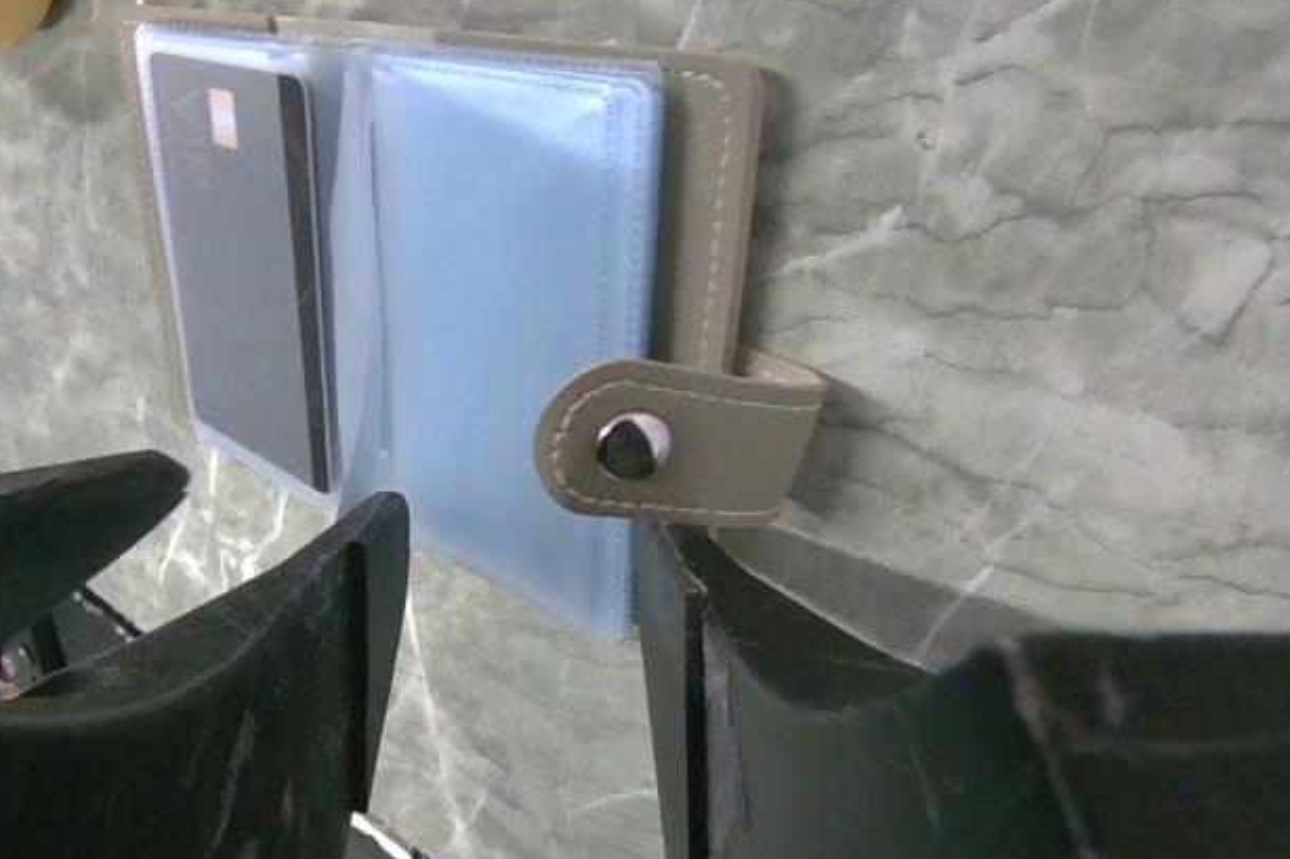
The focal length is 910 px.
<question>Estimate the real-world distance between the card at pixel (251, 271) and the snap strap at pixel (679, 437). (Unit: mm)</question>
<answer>Looks like 106 mm.</answer>
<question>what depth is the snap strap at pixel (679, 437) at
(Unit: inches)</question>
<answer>The snap strap at pixel (679, 437) sits about 4.9 in away.</answer>
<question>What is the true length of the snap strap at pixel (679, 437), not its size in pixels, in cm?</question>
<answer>Looks like 3.8 cm.</answer>
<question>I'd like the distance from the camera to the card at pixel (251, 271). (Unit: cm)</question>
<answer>Around 18.7 cm.</answer>
